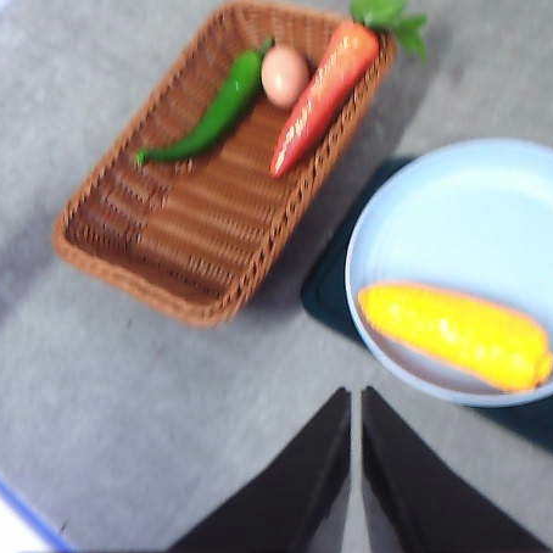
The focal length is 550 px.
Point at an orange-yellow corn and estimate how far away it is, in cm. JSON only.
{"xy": [457, 333], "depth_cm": 35.3}
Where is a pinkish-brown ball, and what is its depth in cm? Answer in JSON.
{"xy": [283, 76], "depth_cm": 49.7}
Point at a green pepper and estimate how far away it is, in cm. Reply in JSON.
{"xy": [232, 101], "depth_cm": 51.2}
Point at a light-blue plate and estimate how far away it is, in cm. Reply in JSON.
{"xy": [526, 212], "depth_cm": 42.2}
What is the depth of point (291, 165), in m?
0.48
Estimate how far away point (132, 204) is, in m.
0.49
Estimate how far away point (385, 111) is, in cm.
51.2
